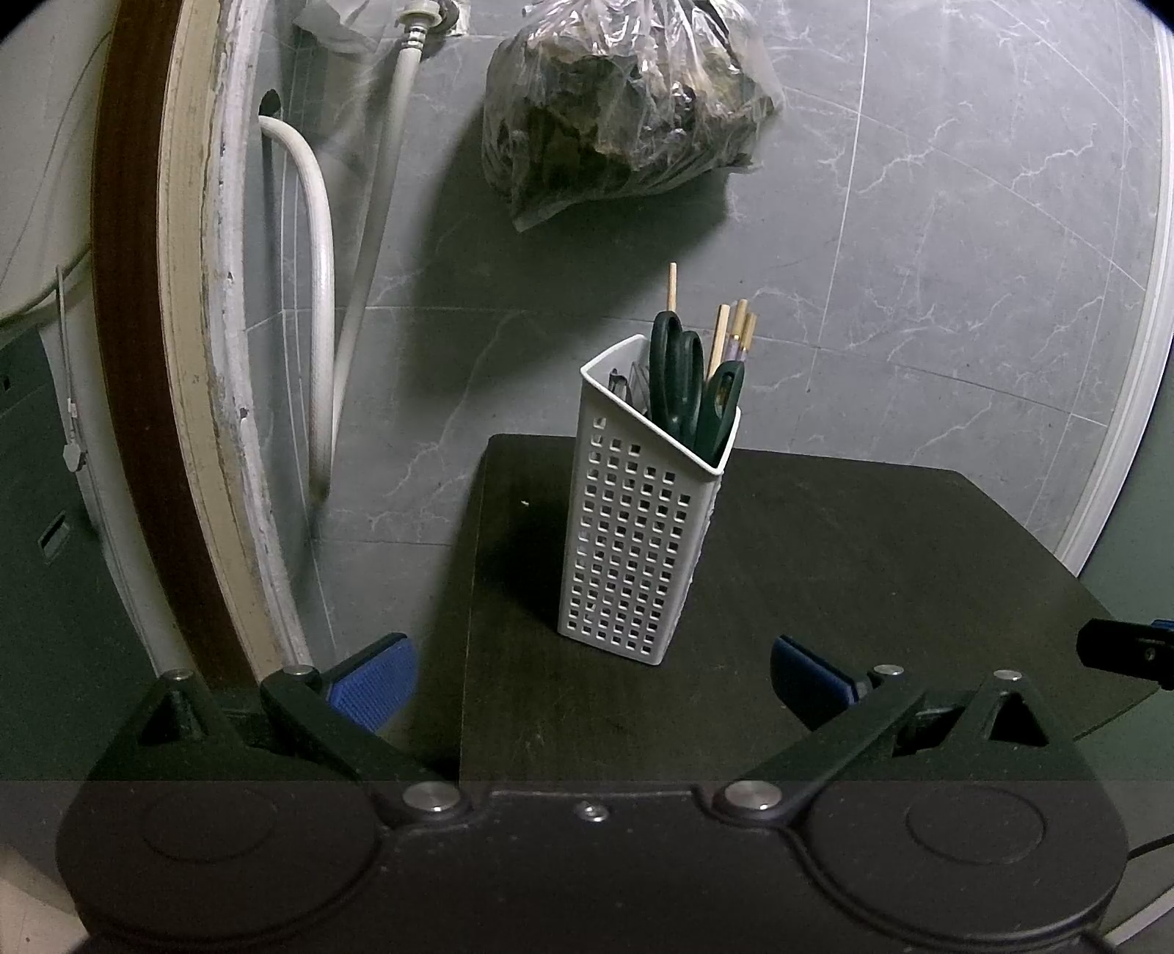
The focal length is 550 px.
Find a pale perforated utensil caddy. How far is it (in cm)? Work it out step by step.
Pixel: (642, 492)
Edges: (573, 477), (709, 519)
Span in pixels = √((709 − 573)² + (519 − 477)²) = 142 px
Physical span ≈ 7.4 cm
Depth = focal length × physical span ÷ span in pixels = 550 × 7.4 ÷ 142 = 28.7 cm
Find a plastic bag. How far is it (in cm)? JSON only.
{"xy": [605, 97], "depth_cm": 31.8}
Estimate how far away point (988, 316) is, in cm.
61.4
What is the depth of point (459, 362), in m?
0.577
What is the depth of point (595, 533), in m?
0.304
